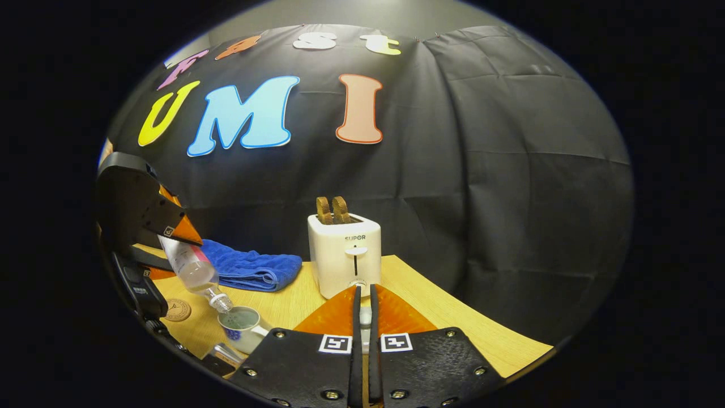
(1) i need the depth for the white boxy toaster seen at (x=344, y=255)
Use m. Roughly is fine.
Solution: 0.29 m
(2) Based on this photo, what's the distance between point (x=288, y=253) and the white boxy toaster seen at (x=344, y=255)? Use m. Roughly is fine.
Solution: 0.29 m
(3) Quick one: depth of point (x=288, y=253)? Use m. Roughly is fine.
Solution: 0.50 m
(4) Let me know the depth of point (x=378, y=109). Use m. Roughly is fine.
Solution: 0.54 m
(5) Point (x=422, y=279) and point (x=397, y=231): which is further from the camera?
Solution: Point (x=397, y=231)
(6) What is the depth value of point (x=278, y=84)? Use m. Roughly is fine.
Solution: 0.41 m
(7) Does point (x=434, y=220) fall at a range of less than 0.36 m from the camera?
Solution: Nope
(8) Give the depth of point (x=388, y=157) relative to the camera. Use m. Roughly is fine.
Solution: 0.57 m
